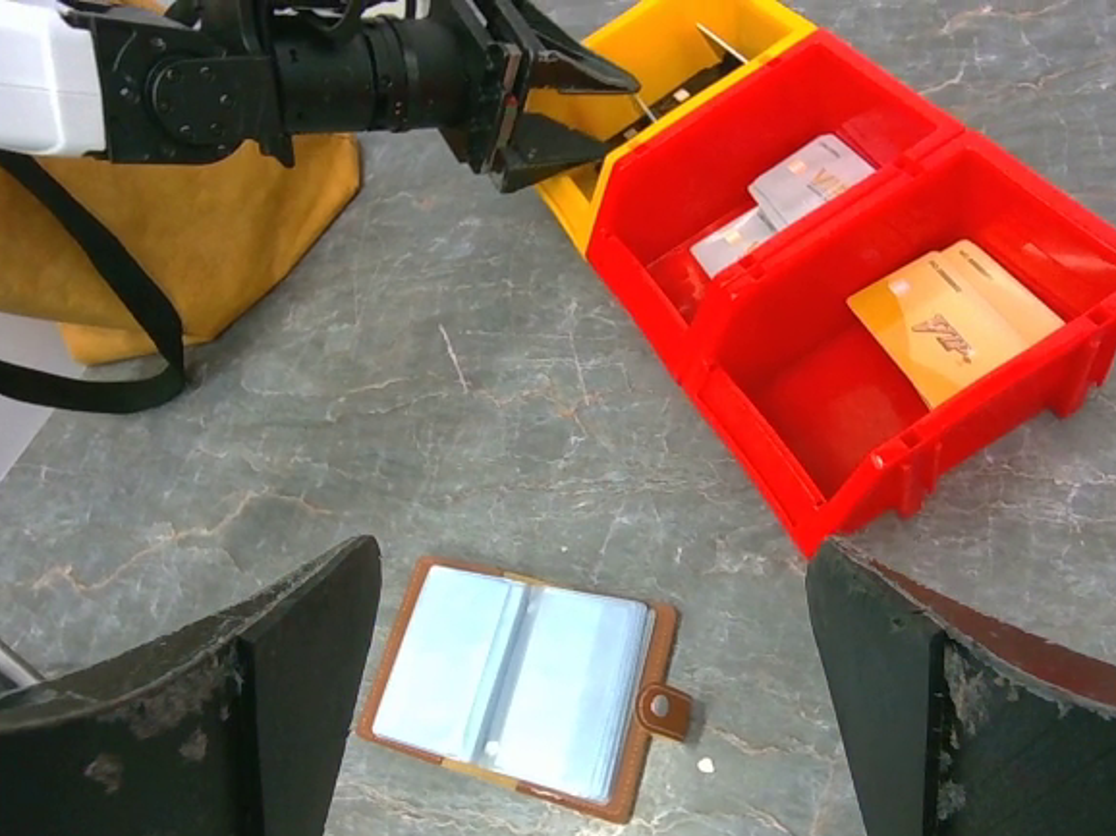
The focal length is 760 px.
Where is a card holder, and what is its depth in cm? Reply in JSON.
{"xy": [520, 684], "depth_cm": 38.4}
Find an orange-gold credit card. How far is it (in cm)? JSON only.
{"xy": [1022, 309], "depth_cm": 36.3}
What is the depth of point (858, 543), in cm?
36.7
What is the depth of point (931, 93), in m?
0.478
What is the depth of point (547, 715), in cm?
37.2
